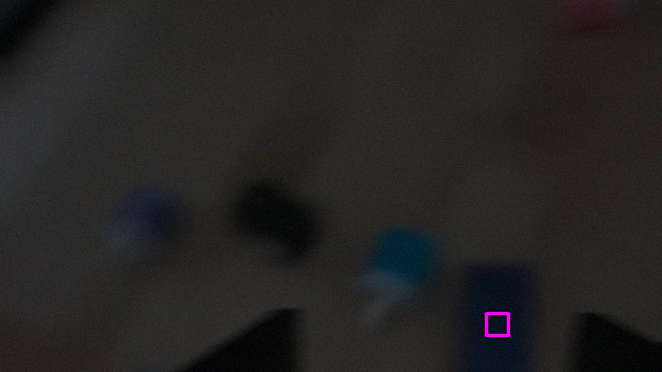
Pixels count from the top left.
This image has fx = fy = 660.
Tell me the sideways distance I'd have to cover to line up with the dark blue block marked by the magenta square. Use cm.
Right by 4.9 centimetres
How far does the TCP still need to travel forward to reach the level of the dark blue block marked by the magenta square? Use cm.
18.5 centimetres
